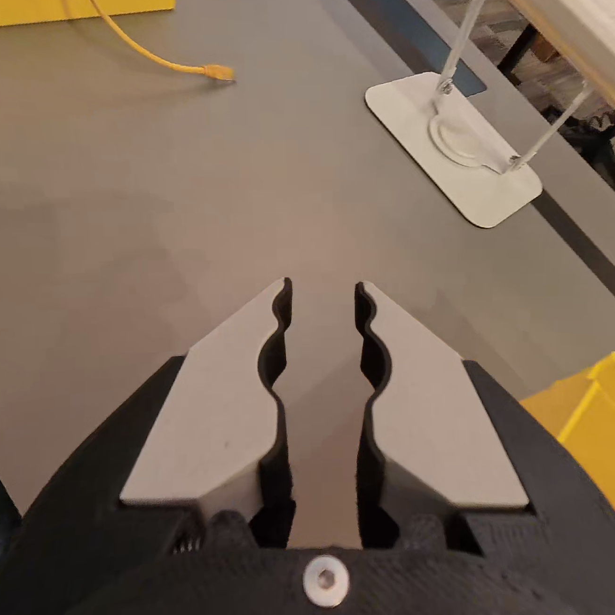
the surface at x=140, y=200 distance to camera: 0.317 meters.
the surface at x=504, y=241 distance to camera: 0.429 meters.
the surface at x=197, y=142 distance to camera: 0.361 meters.
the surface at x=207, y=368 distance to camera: 0.091 meters.
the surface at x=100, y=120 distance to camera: 0.340 meters.
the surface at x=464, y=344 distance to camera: 0.348 meters.
